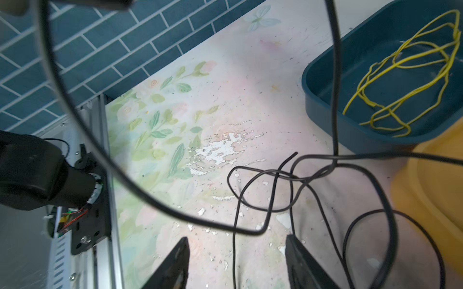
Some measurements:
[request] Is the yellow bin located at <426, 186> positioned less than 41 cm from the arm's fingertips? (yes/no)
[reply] yes
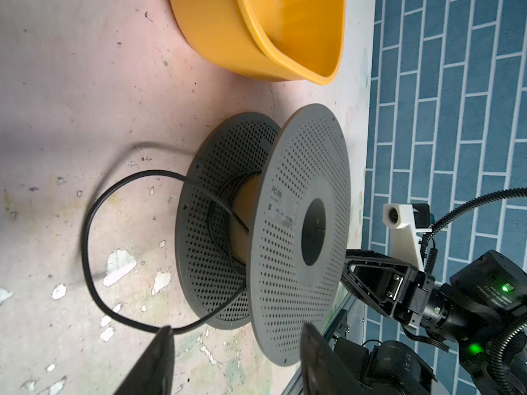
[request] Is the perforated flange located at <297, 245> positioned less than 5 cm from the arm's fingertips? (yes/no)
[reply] no
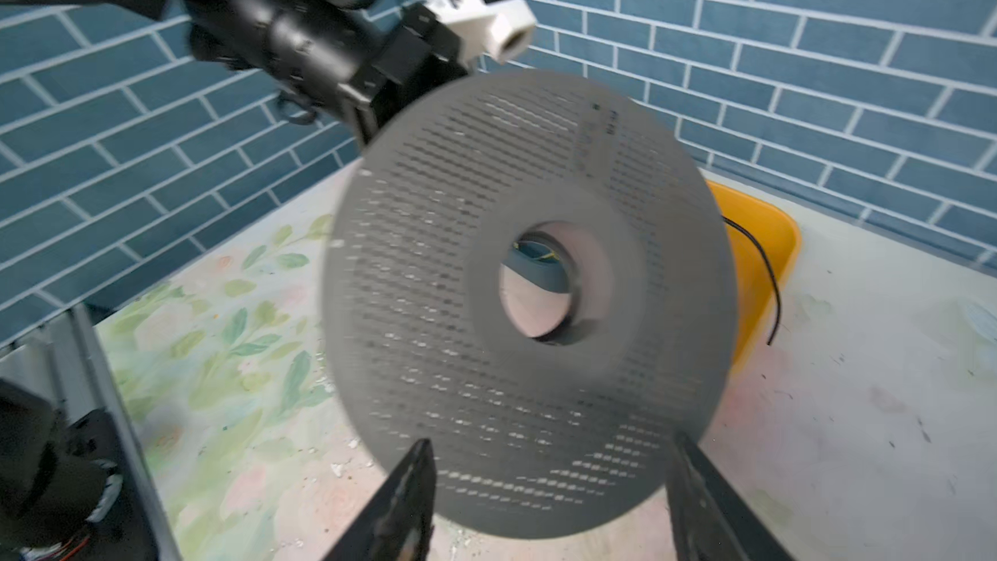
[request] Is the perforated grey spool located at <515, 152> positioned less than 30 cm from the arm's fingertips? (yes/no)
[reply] yes
